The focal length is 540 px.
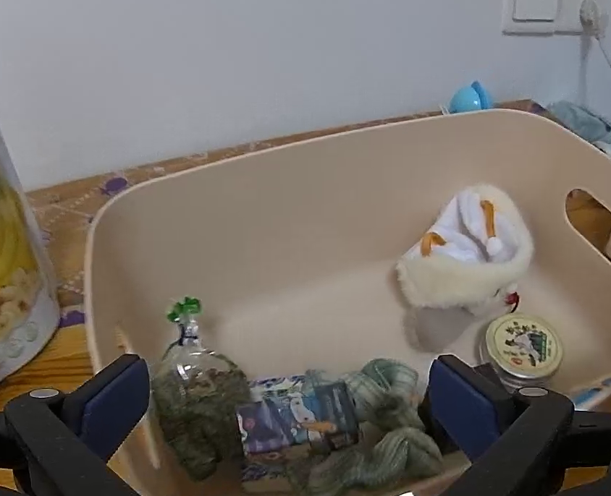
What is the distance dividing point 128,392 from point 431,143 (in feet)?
0.888

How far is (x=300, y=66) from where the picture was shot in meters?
0.521

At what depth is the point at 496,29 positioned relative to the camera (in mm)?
569

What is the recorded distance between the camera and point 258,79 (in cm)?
51.6

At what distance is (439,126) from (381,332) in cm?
14.0

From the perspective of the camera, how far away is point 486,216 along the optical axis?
1.117 feet

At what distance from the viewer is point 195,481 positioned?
9.76 inches

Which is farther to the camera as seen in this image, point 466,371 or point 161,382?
point 161,382

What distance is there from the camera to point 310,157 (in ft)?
1.032

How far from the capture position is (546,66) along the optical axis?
24.74 inches

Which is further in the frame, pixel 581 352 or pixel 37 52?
pixel 37 52

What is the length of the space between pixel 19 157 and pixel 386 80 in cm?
39.3

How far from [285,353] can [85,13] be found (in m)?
0.337

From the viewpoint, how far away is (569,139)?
320 millimetres

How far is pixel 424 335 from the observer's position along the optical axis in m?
0.336

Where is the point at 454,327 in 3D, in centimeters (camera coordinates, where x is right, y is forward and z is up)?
(9.7, 34.0, -5.2)

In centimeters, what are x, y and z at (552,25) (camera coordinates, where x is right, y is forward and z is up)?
(31.3, 58.7, 27.7)

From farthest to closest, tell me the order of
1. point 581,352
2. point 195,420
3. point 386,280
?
point 386,280, point 581,352, point 195,420

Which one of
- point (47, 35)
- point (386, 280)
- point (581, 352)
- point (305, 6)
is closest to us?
point (581, 352)

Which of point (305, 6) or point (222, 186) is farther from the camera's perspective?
point (305, 6)

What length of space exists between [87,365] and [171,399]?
112 millimetres

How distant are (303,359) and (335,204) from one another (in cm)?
10.0

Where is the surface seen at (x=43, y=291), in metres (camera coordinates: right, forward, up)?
(-0.182, 0.345, -0.031)
